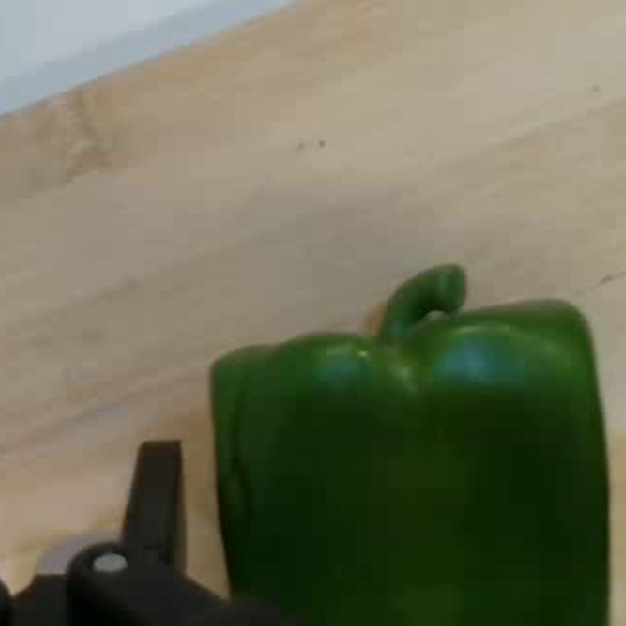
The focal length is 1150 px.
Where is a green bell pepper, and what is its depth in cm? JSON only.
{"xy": [417, 476], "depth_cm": 18.5}
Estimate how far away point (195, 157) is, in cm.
24.3
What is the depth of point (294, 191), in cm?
23.9
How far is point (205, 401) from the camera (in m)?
0.236
